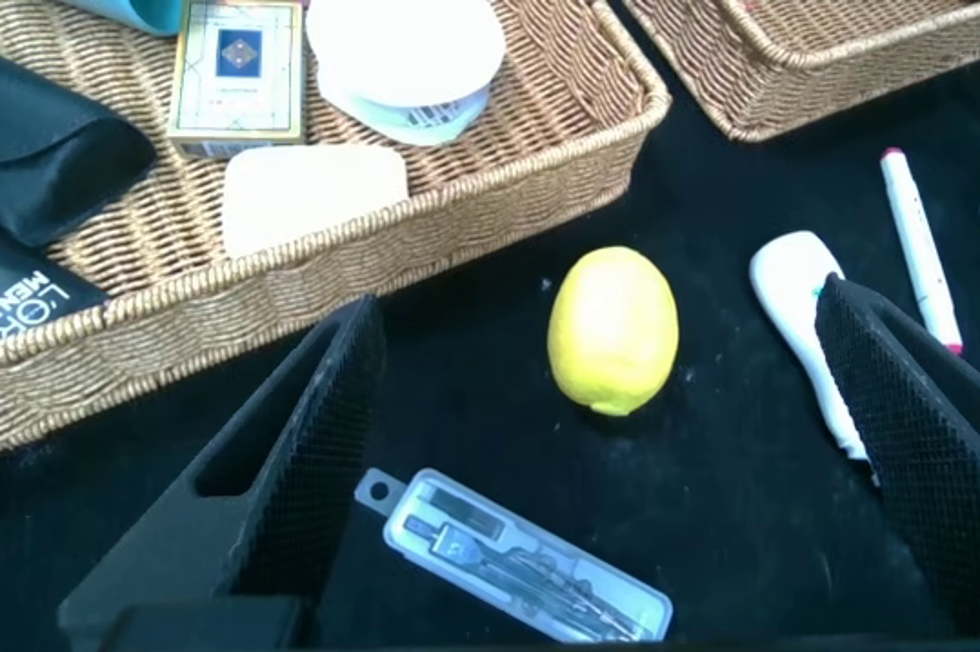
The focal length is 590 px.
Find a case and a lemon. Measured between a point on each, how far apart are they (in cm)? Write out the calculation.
Case: at (519, 560), depth ≈ 25.0 cm
Lemon: at (613, 331), depth ≈ 25.6 cm
Difference in the image plane ≈ 10.6 cm
Depth difference = 25.6 − 25.0 = 0.6 cm
Straight-line distance = √(difference in the image plane² + depth difference²) = √(10.6² + 0.6²) = 10.6 cm
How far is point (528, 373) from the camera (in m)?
0.30
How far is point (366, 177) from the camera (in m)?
0.29
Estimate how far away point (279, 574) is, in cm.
7.3
